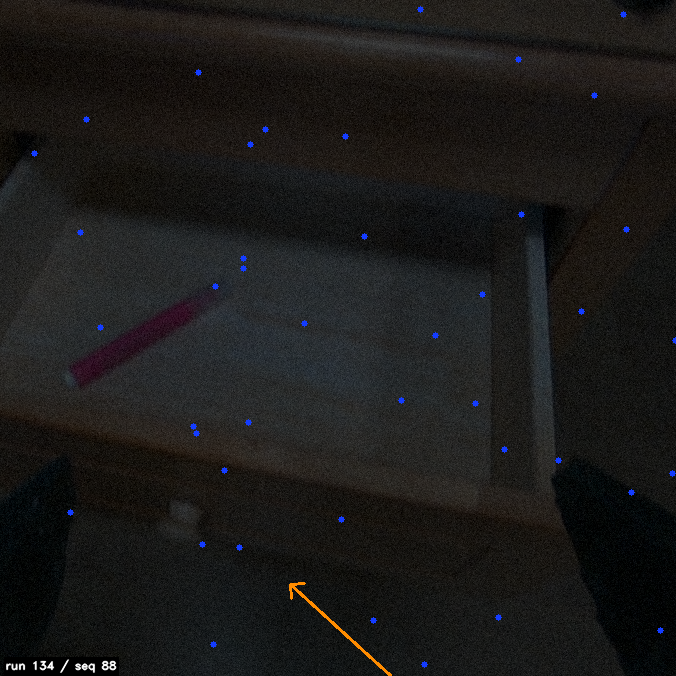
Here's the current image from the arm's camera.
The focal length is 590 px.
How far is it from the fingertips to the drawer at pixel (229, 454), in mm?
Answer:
155
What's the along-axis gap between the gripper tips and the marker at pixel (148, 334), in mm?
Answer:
272
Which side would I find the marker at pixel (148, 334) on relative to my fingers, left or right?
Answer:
left
